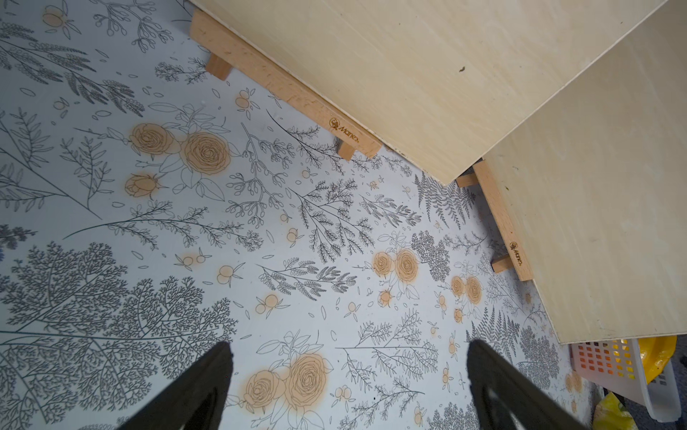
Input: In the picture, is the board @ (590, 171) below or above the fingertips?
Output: Above.
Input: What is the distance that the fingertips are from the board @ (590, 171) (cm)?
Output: 41.6 centimeters.
